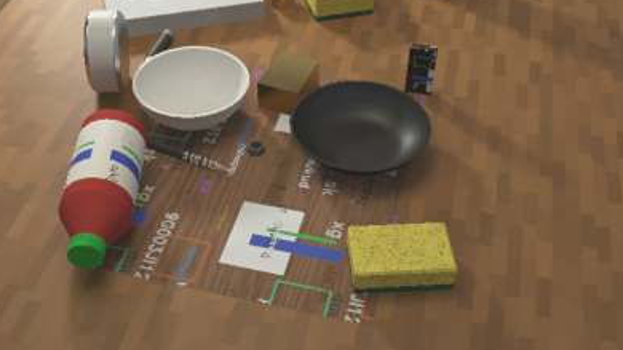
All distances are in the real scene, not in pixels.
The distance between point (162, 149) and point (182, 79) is 0.108m.
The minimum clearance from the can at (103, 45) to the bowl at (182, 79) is 0.015m.
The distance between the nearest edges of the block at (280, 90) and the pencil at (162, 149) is 0.100m.
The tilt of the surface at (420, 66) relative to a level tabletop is 90°.
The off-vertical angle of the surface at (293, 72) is 90°.
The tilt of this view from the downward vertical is 47°.
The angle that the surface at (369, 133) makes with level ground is 0°.
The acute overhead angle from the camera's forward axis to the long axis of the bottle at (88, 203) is 2°.
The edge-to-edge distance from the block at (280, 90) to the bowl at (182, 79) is 0.010m.
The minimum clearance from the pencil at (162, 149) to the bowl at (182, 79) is 0.018m.
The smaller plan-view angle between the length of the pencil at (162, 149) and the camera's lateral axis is 25°.
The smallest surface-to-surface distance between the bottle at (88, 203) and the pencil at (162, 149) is 0.014m.
